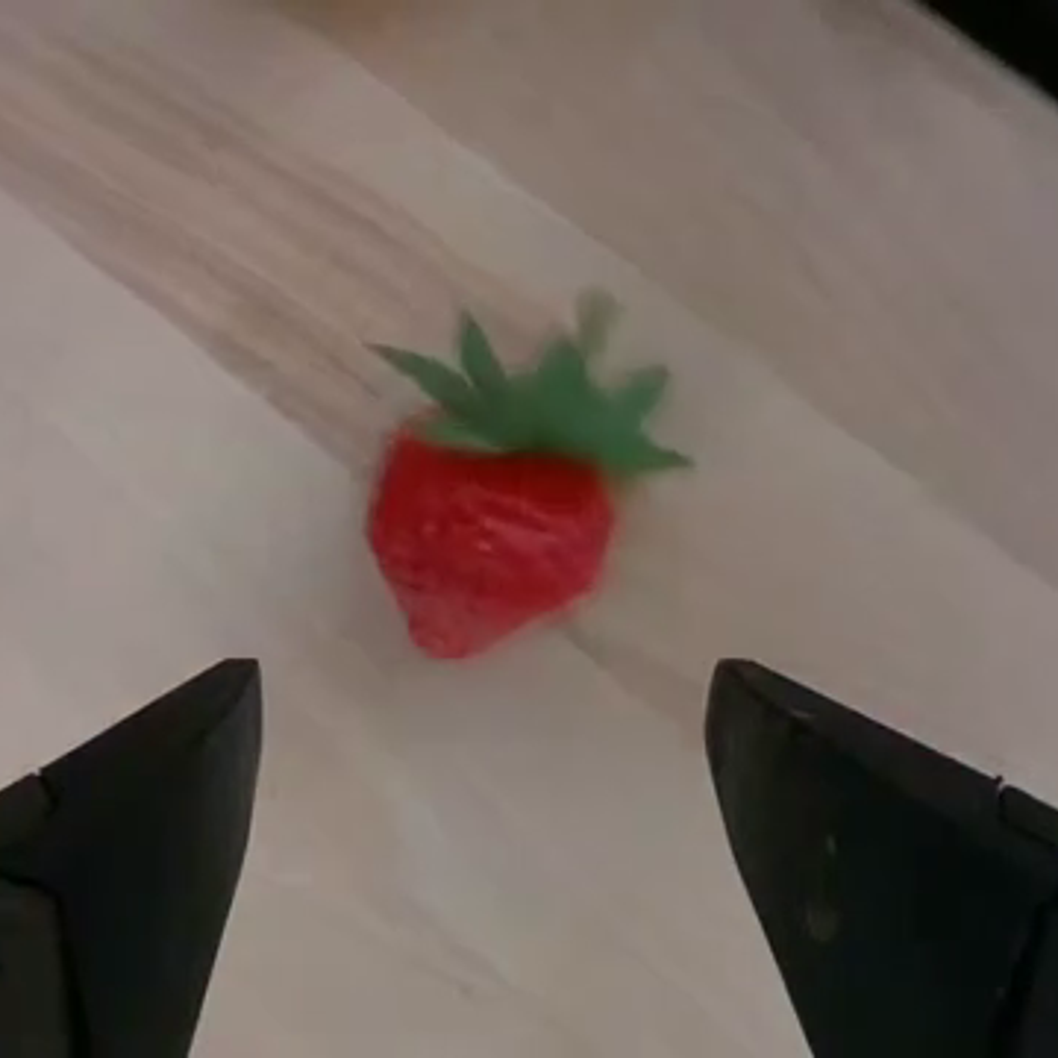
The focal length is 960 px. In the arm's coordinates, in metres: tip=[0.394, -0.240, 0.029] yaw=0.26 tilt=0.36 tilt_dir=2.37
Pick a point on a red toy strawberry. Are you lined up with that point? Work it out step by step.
Red toy strawberry: at (483, 536)
Going straight down, the gripper lands at: (512, 666)
Offset right in the picture ≈ -0.001 m
Offset up in the picture ≈ 0.019 m
Picture right, in the arm's axes = (cos(yaw), sin(yaw)) = (cos(0.26), sin(0.26)) = (0.966, 0.257)
Picture up, in the arm's axes = (-sin(yaw), cos(yaw)) = (-0.257, 0.966)
Move = offset right * picture right + offset up * picture up = -0.001 * (0.966, 0.257) + 0.019 * (-0.257, 0.966) = (-0.006, 0.018) m
Goal = tip + move = (0.394, -0.240) + (-0.006, 0.018) = (0.388, -0.222) m
Distance to move = sqrt((-0.006)^2 + 0.018^2) = 0.019 m
Lined up (within 0.02 m)? 0.019 < 0.02, so yes
